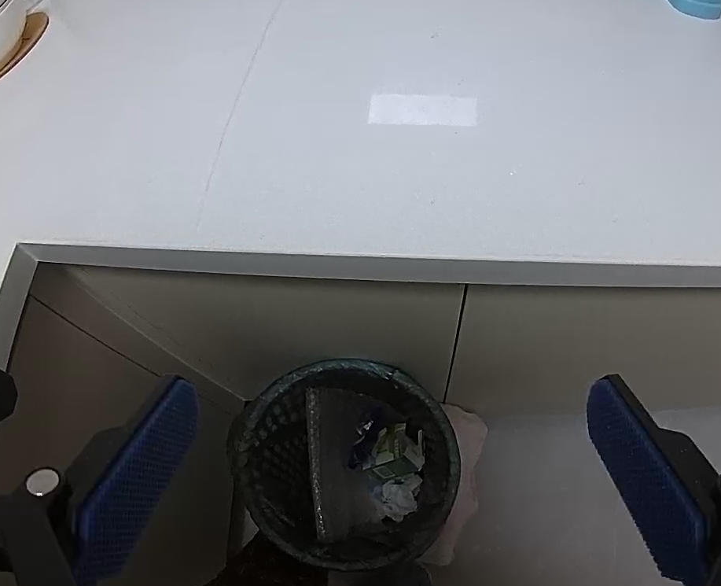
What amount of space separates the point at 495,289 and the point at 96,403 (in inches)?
19.87

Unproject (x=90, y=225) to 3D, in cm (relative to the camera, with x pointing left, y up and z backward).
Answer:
(23.6, 5.3, -37.4)

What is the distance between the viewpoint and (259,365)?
731 millimetres

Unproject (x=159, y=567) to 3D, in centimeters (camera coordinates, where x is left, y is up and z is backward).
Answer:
(34.3, -46.6, -67.2)

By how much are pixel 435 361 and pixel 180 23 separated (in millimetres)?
529

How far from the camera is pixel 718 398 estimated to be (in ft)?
2.539

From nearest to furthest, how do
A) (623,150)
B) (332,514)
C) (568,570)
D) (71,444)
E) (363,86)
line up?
(623,150), (363,86), (71,444), (332,514), (568,570)

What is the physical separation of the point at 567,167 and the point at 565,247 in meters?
0.072

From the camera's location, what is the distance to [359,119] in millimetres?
381

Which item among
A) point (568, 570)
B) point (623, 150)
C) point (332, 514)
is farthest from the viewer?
point (568, 570)

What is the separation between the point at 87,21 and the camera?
1.767ft

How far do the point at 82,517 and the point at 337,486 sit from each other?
64.8 centimetres

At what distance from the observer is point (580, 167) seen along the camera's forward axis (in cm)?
33.8

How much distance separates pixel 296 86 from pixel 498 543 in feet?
3.264

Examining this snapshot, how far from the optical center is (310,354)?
0.636 m

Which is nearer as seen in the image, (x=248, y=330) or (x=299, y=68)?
(x=299, y=68)

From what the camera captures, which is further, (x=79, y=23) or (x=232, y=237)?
(x=79, y=23)

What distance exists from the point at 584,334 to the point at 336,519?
41.8cm

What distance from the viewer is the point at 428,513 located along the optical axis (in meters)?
0.588

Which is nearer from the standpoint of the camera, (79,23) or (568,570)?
(79,23)

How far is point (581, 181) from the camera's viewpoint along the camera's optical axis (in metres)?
0.333

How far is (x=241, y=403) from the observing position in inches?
41.42

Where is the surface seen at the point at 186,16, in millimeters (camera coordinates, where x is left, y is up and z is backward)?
(218, 326, -491)
